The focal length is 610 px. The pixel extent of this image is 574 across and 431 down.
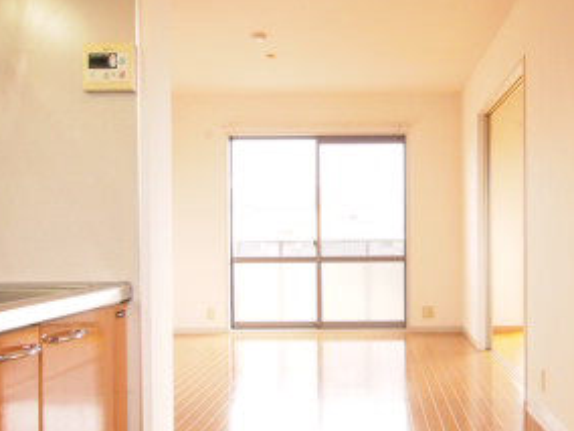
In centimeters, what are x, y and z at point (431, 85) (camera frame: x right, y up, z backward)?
(160, 140, -654)

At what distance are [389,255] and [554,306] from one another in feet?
12.5

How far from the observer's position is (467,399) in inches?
152

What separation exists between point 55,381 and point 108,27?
0.99 m

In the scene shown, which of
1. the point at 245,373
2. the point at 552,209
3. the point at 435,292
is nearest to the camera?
the point at 552,209

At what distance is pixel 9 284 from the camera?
1.77 meters

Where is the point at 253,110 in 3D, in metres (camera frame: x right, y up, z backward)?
(-0.33, 1.16, -7.04)

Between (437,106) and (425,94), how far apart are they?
0.64 feet

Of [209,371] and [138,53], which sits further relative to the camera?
[209,371]

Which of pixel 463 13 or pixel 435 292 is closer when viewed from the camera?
pixel 463 13

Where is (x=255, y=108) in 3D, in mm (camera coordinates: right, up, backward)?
(-304, 1188, -7043)

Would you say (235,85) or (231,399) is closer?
(231,399)

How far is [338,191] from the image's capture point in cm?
696

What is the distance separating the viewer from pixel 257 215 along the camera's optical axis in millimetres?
7106

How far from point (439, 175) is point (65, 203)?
17.9 ft

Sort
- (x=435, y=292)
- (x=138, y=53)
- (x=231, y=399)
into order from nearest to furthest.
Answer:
1. (x=138, y=53)
2. (x=231, y=399)
3. (x=435, y=292)

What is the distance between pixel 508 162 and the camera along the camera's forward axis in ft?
24.0

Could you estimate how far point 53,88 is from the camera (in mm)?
1833

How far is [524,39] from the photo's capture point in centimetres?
385

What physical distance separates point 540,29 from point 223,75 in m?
3.54

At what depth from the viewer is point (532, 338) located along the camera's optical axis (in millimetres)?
3549

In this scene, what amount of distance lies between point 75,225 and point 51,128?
282 mm

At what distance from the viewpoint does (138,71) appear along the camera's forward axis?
1785 millimetres
